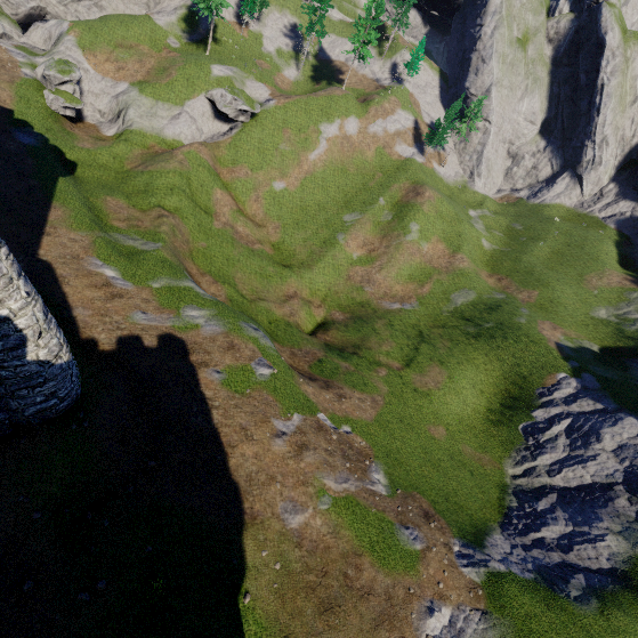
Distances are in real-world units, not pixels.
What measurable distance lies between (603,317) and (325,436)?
4301cm

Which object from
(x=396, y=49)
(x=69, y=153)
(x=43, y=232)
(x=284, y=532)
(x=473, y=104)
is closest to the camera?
(x=284, y=532)

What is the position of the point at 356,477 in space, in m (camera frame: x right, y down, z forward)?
(2.23, 9.64, 22.93)

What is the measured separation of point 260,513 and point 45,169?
36.2 meters

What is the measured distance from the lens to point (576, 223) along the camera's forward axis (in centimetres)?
6232

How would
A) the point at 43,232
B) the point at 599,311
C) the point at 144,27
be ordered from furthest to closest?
the point at 144,27, the point at 599,311, the point at 43,232

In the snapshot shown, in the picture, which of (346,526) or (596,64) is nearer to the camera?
(346,526)

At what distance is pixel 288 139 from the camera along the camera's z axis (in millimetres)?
53708

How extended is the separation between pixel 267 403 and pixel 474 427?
69.7 feet

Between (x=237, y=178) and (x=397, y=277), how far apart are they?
25.8 m

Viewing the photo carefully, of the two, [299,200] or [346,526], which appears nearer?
[346,526]

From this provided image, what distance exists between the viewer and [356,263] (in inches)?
1947

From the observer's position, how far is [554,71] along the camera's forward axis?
67.3 metres

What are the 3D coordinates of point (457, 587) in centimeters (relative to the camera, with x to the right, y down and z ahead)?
(703, 1374, 1981)

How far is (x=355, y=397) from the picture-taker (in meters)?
31.3

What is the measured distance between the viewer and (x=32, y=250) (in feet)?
82.6

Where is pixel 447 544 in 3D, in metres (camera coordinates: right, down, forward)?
(7.36, 12.97, 22.07)

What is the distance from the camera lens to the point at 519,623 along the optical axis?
1906cm

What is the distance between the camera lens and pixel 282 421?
2320 cm

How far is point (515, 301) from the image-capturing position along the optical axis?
4793 centimetres

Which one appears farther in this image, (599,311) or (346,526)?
(599,311)

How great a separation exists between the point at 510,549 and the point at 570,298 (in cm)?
3747

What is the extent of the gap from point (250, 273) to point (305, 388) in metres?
18.0
